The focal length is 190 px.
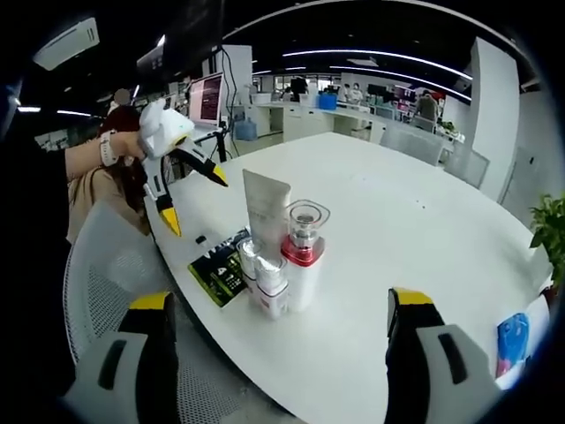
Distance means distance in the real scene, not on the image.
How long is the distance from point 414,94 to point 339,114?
293.5cm

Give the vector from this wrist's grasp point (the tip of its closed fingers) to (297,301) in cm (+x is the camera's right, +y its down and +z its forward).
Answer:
(0.9, 5.8, 8.6)

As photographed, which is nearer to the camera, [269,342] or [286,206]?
[286,206]

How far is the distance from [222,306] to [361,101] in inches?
218.89

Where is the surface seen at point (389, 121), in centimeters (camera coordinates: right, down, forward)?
(165.3, -136.7, 224.2)

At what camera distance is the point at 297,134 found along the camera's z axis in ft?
9.66

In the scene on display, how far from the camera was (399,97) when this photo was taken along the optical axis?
3.34m

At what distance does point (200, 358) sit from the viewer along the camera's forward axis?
175 millimetres

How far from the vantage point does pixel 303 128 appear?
279.2 cm

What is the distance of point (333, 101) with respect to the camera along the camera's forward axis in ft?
8.27

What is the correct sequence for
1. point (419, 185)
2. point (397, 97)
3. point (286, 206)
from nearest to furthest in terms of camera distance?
point (286, 206), point (419, 185), point (397, 97)

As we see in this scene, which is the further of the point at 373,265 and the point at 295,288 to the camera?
the point at 373,265

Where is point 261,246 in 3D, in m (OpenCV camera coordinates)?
(-0.020, 0.037, 0.191)

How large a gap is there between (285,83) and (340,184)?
5.59 m

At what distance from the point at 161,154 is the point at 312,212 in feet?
0.73

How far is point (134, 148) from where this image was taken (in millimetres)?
219

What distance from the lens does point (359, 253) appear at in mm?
327

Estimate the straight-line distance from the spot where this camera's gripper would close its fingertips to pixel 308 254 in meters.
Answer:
0.05

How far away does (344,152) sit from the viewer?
80.1 cm

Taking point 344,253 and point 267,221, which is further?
point 344,253

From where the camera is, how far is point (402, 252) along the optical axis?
12.52 inches

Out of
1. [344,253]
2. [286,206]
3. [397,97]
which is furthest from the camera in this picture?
[397,97]

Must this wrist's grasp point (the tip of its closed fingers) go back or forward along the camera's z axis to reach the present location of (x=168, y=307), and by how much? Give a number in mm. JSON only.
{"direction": "back", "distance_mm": 48}

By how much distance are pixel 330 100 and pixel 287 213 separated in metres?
3.02

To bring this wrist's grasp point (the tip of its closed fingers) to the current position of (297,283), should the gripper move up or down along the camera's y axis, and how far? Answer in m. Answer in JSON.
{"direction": "down", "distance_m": 0.021}

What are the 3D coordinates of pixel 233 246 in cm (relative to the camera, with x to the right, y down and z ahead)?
(-9.1, 6.7, 34.5)

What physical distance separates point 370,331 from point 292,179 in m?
0.47
